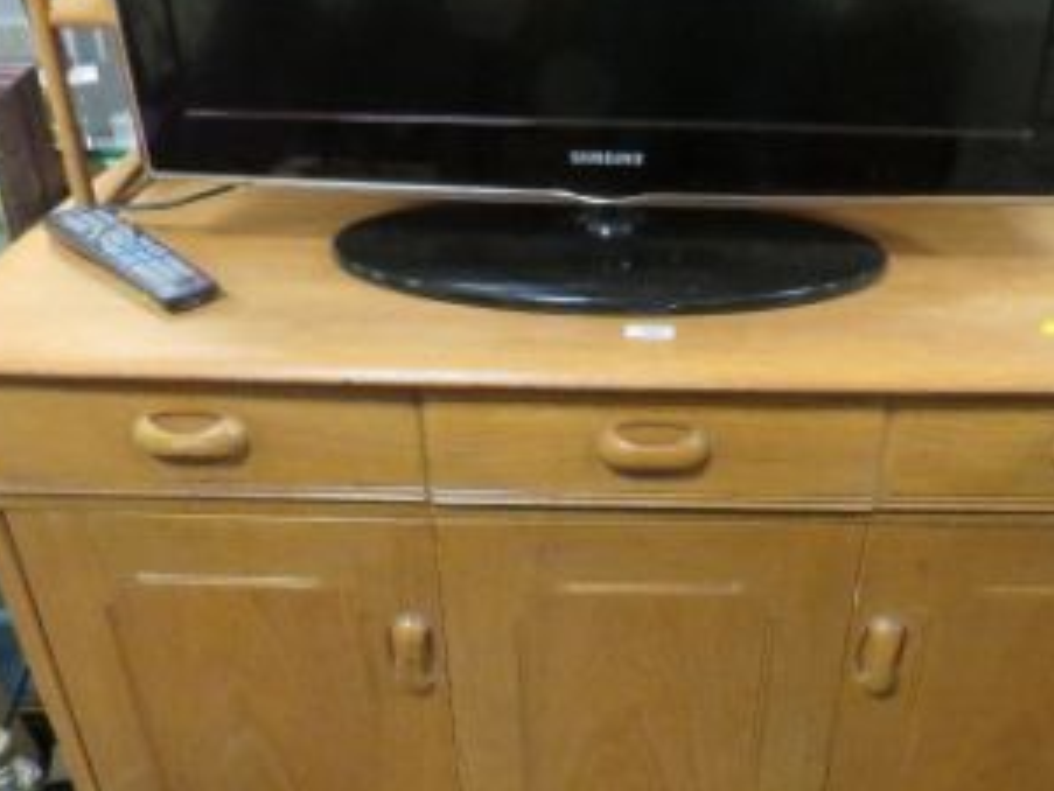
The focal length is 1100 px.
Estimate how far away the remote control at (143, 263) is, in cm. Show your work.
Edge pixels: (56, 206), (207, 304)
Physical size parallel to the image plane ≈ 16.2 cm
Size in the image = √((207 − 56)² + (304 − 206)²) = 180 px
Distance = focal length × physical size / size in the image = 1100 × 16.2 / 180 = 99.0 cm
